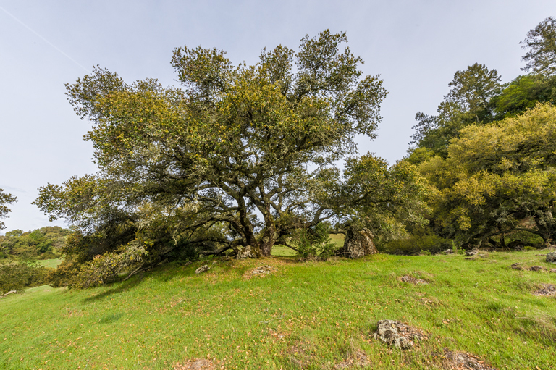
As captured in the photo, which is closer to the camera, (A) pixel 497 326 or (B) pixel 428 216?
(A) pixel 497 326

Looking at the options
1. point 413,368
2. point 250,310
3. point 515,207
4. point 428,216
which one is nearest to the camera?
point 413,368

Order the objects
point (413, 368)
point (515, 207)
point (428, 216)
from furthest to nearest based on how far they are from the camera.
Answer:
point (428, 216), point (515, 207), point (413, 368)

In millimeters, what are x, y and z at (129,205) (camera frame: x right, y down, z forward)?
(-10146, 1382, 13438)

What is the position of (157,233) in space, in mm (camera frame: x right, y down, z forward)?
(-9482, 3816, 15500)

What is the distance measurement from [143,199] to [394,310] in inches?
619

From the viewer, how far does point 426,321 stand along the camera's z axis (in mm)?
6305

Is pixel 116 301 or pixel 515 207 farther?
pixel 515 207

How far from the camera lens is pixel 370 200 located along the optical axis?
51.1ft

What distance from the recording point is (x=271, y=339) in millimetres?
6414

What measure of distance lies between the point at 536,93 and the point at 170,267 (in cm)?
5697

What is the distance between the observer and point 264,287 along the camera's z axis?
11.0 m

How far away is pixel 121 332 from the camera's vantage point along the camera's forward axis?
8320 millimetres

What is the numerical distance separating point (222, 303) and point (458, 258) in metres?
15.6

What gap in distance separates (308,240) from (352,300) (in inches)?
297

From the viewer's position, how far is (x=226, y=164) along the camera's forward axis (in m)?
13.6

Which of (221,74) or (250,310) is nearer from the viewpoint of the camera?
(250,310)

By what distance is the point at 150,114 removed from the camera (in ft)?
35.4

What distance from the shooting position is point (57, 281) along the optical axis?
24578 mm

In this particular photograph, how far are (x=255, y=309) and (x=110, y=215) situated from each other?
50.9 feet

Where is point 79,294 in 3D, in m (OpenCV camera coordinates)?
(-15.90, 8.78, 15.82)

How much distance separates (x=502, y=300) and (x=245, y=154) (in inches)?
541

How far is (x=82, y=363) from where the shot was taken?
6.44m
